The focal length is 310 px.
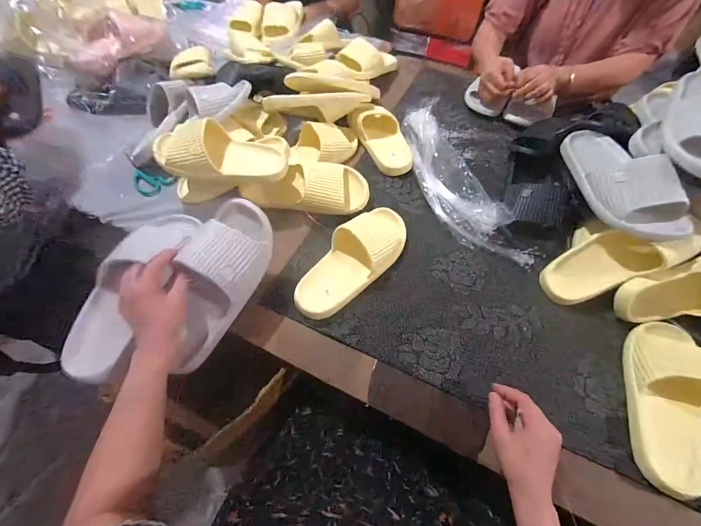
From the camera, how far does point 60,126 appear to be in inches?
28.06

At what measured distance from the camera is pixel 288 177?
1.968 ft

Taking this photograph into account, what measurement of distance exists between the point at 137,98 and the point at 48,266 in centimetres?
45.1

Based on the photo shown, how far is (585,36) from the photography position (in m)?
0.86

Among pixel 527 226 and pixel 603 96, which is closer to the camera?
pixel 527 226

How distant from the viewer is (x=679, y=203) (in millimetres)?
485

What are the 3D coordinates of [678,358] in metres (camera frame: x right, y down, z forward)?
(0.498, 0.145, 0.475)

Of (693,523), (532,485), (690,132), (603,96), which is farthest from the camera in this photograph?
(603,96)

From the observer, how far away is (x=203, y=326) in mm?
475

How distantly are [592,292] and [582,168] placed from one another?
0.729 ft

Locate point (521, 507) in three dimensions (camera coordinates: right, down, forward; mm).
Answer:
(202, 287, 369)

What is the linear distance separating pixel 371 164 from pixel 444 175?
168mm

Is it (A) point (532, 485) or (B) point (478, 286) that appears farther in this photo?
(B) point (478, 286)

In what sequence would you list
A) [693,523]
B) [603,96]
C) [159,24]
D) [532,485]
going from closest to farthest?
[532,485]
[693,523]
[159,24]
[603,96]

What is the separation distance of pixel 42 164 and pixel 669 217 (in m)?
1.19

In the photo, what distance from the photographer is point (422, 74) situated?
91.0 centimetres

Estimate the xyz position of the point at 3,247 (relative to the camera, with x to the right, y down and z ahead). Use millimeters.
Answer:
(-569, -26, 513)

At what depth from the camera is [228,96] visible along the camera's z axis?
70.1 cm

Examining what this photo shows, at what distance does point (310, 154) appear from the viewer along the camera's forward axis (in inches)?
27.75

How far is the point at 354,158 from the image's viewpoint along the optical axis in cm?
74.7

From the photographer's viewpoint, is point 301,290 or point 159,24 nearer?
point 301,290

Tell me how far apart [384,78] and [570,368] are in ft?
2.93

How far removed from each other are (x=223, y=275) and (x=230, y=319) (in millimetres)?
73
